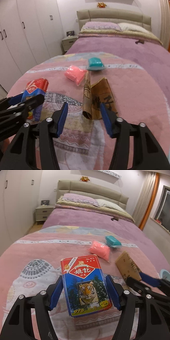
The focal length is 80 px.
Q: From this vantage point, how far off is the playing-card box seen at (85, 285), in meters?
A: Maybe 0.099 meters.
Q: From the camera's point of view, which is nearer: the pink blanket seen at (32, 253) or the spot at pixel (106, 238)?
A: Looks like the pink blanket seen at (32, 253).
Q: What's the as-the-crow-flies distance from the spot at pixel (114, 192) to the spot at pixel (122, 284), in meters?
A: It's about 2.270 meters.
